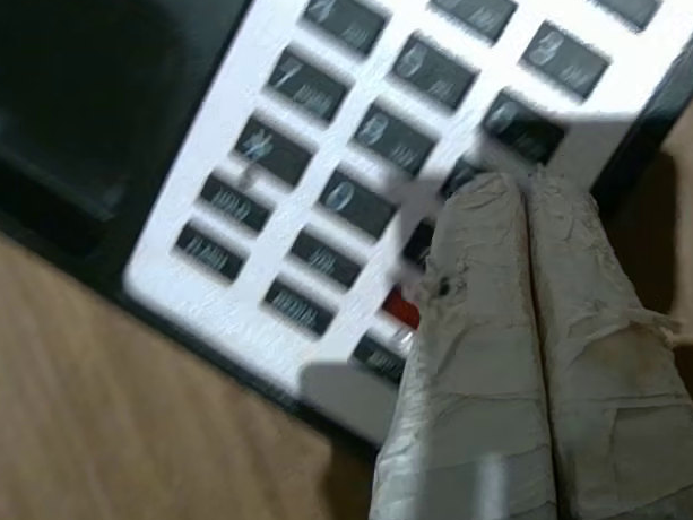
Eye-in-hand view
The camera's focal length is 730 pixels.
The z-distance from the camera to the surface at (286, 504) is 7.9 in.
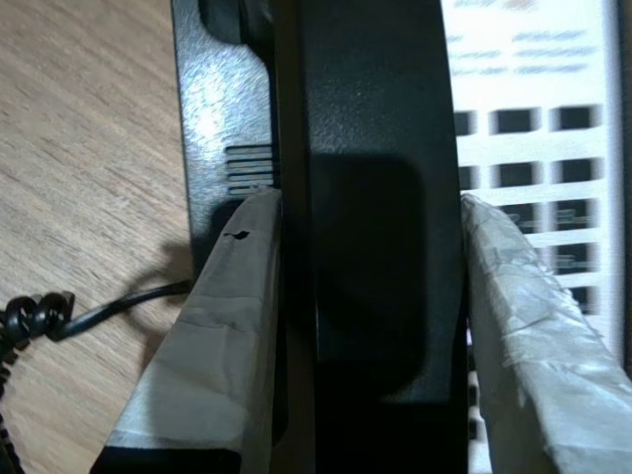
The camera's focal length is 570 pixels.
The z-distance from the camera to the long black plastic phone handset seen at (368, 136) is 4.1 in.
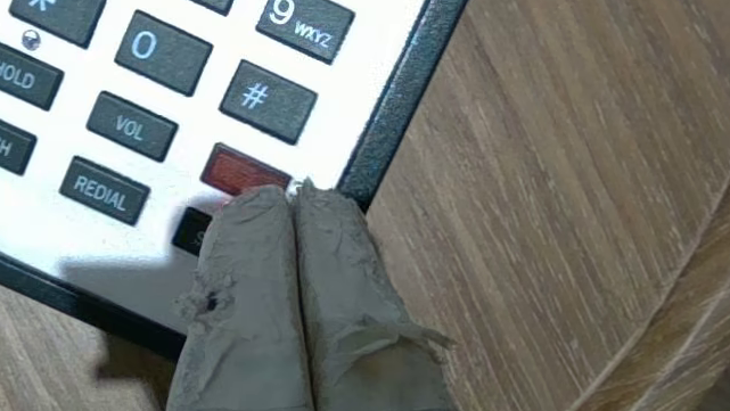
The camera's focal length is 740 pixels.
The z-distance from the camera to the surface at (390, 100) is 5.4 in.
